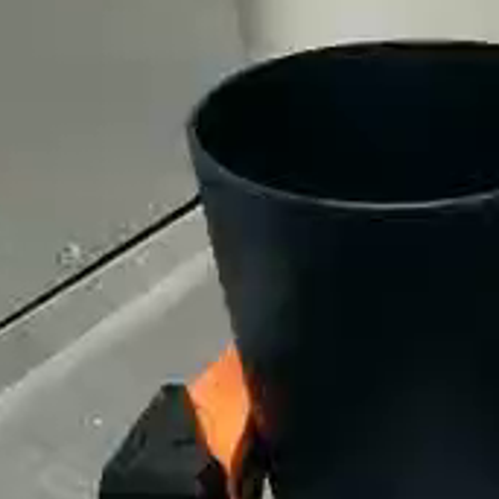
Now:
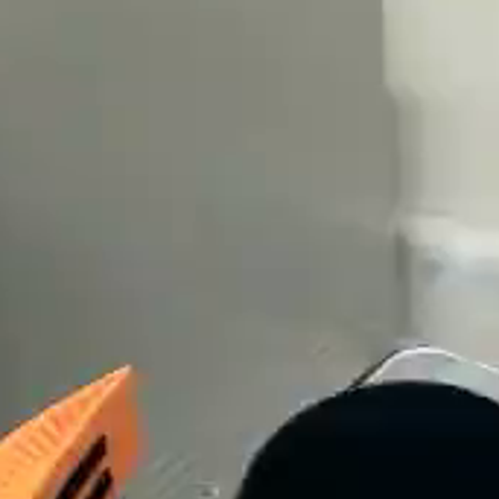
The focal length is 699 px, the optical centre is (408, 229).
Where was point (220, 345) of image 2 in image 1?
[68, 109]
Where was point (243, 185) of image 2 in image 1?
out of view
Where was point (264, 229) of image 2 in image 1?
[102, 9]
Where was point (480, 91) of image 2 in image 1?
out of view
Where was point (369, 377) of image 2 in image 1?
hidden
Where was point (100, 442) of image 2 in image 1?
on the gripper
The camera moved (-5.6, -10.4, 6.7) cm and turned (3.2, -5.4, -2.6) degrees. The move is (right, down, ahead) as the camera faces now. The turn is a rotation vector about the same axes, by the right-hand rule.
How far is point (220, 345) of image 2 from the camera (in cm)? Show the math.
Same point in image 1: (68, 109)
Lens distortion: small
With the camera's turn undone = (68, 109) rotated by (-3.2, 5.4, 2.6) degrees = (153, 140)
Parallax in y = 140 − 345 = -205 px
Pixels from centre = 140 − 229 = -89 px
Depth = (focal length × move down − pixels from centre × move ahead) / parallax = (699 × (-10.4) − (-89) × 6.7) / (-205) = (-7269.6 − (-596.3)) / (-205) = -6673.3 / (-205) = 32.6 cm
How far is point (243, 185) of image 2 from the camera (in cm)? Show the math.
Same point in image 1: out of view, so can't triangulate
Depth ≈ 31.4 cm
